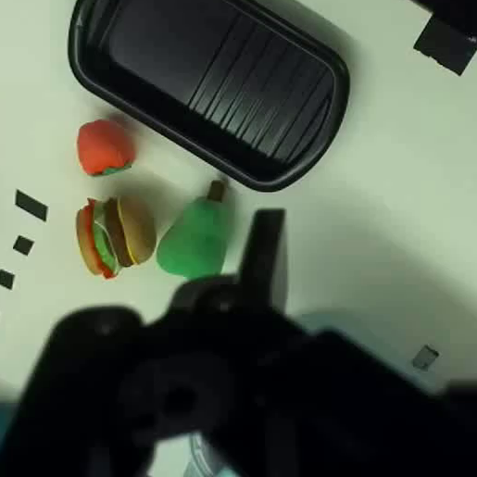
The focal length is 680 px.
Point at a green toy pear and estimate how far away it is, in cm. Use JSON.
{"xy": [194, 244], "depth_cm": 64.3}
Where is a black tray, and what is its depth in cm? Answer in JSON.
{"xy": [185, 54], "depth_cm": 64.6}
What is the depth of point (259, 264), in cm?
13.0
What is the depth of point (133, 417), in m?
0.109
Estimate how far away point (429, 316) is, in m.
0.700
